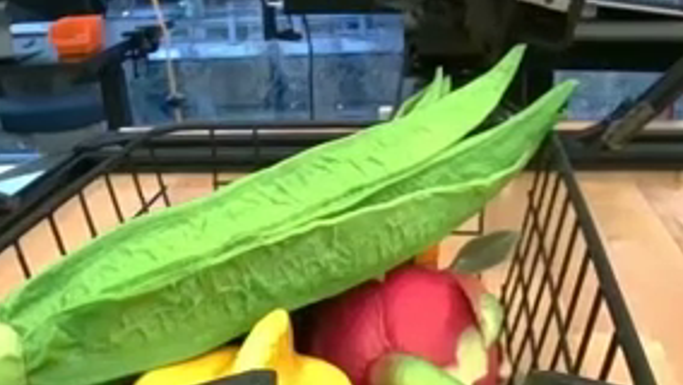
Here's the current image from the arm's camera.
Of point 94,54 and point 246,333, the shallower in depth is point 246,333.
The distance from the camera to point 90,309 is ten inches.
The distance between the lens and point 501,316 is thirteen inches.
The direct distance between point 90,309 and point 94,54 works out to eighty-three inches.
